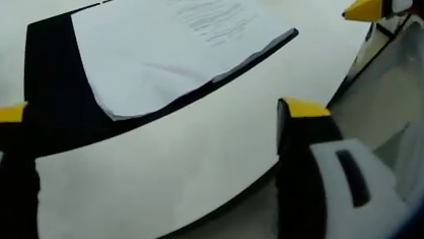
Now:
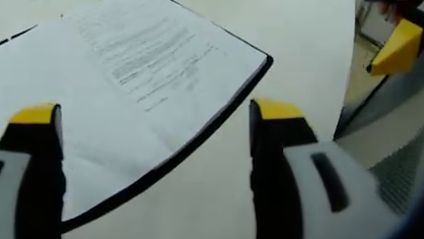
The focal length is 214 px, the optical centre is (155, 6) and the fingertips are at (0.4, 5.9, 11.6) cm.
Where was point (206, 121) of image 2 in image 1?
[249, 56]
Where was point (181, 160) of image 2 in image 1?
[232, 78]
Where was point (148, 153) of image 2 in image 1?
[209, 70]
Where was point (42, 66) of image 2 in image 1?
[134, 20]
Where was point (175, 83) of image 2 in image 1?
[230, 34]
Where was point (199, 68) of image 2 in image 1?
[246, 28]
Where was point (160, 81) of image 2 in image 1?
[221, 32]
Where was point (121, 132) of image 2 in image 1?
[193, 57]
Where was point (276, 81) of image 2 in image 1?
[299, 47]
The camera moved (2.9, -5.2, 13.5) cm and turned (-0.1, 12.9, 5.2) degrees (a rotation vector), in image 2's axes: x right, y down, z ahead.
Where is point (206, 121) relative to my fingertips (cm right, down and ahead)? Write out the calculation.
In image 1: (249, 56)
Lens distortion: too large to triangulate
Depth by eye ~ 19.2 cm
Right of the camera ~ 5.2 cm
Down from the camera ~ 11.7 cm
Offset = (right, down, depth) - fingertips = (5.2, 11.7, 19.2) - (0.4, 5.9, 11.6) = (4.8, 5.8, 7.6) cm
Is that point where the fingertips would close? no
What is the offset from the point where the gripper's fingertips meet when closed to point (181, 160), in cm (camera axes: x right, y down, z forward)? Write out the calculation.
In image 1: (232, 78)
Lens distortion: too large to triangulate
Depth by eye ~ 16.7 cm
Right of the camera ~ 2.5 cm
Down from the camera ~ 14.8 cm
Offset = (right, down, depth) - fingertips = (2.5, 14.8, 16.7) - (0.4, 5.9, 11.6) = (2.1, 8.9, 5.1) cm
Is that point where the fingertips would close? no
